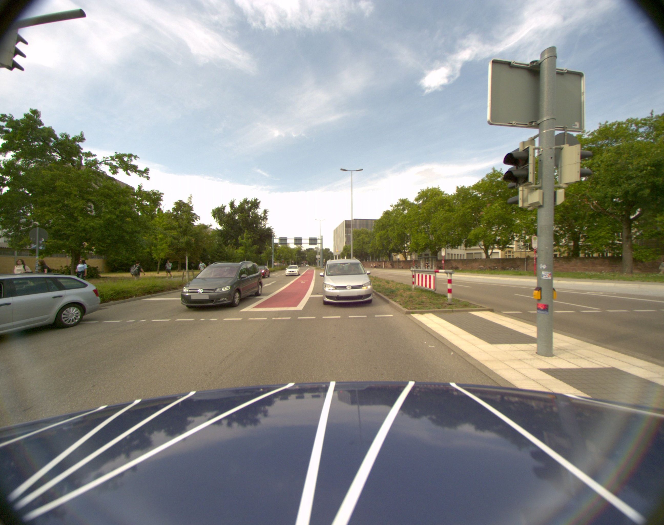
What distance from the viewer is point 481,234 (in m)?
36.5

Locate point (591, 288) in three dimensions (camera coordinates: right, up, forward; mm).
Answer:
(14830, -1308, 13395)

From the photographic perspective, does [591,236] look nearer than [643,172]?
No

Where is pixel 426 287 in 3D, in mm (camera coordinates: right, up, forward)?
(3710, -881, 9292)

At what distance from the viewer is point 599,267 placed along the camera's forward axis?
3041 centimetres

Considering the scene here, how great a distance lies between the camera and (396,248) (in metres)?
55.4

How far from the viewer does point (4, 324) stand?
4.92 metres

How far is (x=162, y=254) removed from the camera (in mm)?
29815

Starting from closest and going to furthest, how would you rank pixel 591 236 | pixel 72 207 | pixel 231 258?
pixel 72 207, pixel 591 236, pixel 231 258

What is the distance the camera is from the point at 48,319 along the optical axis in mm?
5697

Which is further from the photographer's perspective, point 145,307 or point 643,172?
point 643,172

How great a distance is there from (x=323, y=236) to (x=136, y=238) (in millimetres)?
37079

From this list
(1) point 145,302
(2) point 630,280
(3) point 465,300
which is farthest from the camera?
(2) point 630,280

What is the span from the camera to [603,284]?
13910mm

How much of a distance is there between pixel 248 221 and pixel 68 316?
5217cm

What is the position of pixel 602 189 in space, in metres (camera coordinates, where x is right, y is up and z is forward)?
(19.52, 5.47, 16.88)

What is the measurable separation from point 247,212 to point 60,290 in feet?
184

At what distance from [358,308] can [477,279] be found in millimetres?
19267

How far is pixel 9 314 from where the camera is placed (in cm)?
497

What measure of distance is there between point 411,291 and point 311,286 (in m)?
7.36

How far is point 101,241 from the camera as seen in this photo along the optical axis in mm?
16875

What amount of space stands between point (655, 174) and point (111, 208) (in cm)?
3711

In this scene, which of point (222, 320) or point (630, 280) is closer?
point (222, 320)
